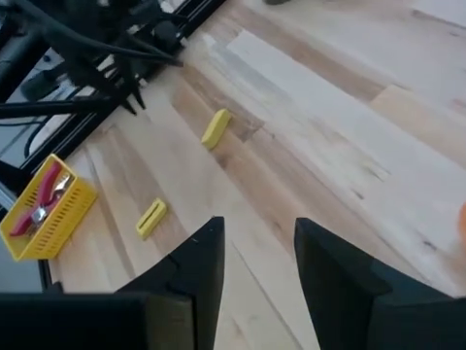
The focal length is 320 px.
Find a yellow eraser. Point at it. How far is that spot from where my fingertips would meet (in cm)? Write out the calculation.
Where the fingertips would meet: pixel (260, 230), depth ~ 10.9 cm
Yellow eraser: pixel (153, 215), depth ~ 43.1 cm
Ahead = object depth - fingertip depth = 43.1 - 10.9 = 32.2 cm
Right of the fingertips ~ -11.4 cm
Down from the fingertips ~ 3.4 cm
Total distance = sqrt(ahead**2 + right**2 + down**2) = sqrt(32.2**2 + (-11.4)**2 + 3.4**2) = 34.3 cm
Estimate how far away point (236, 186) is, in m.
0.400
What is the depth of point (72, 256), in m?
0.492
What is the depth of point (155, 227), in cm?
43.5
